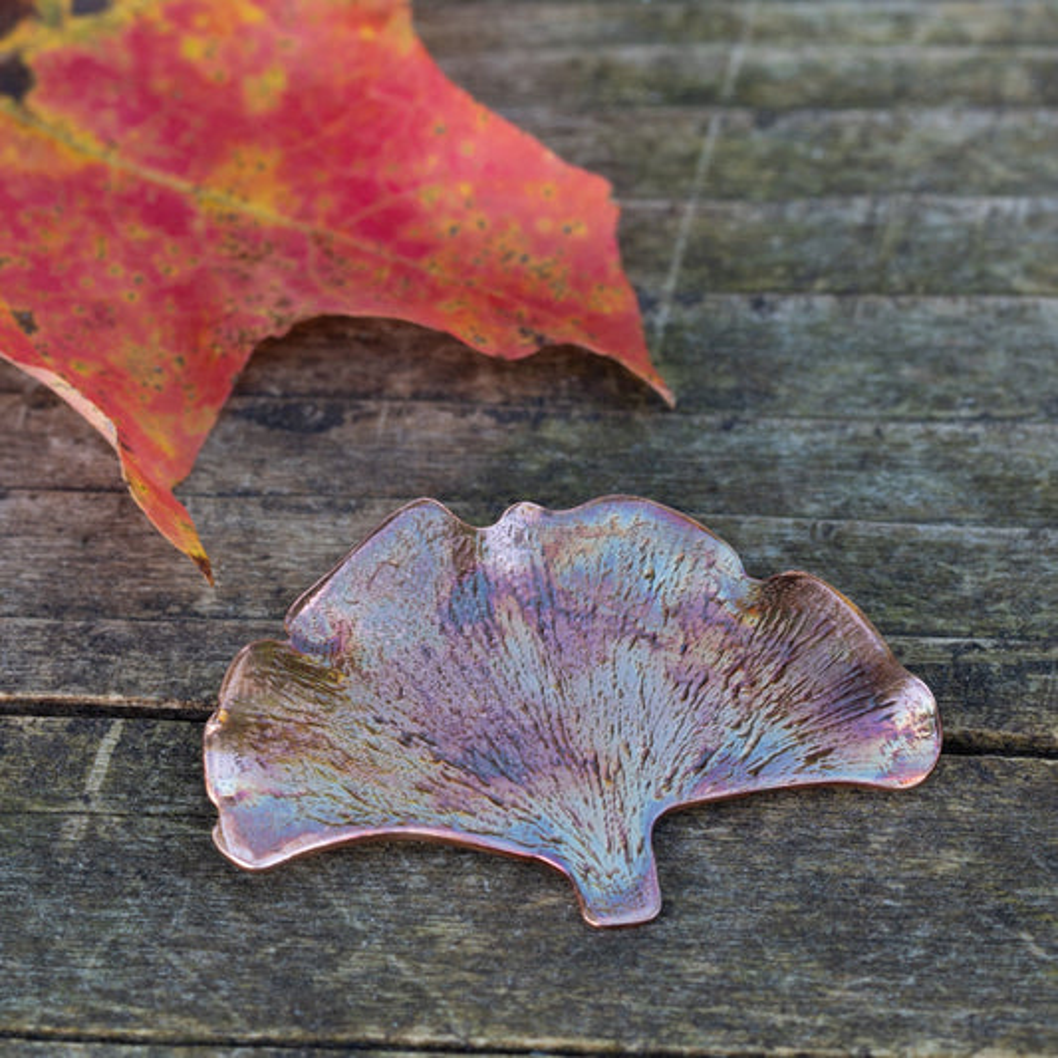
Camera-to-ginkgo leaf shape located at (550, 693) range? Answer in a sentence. As far as I can tell, the ginkgo leaf shape located at (550, 693) is 155 millimetres from the camera.
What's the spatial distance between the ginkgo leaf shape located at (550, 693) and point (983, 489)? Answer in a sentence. Point (983, 489) lies at a distance from the ginkgo leaf shape located at (550, 693) of about 49 millimetres.
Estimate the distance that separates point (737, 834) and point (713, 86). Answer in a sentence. Going straight from point (737, 834) to point (713, 86) covers 99 millimetres.
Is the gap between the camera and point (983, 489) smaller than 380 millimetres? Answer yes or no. Yes.
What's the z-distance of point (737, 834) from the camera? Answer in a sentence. The camera depth at point (737, 834) is 153 millimetres.
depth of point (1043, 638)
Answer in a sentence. The camera depth at point (1043, 638) is 164 millimetres.
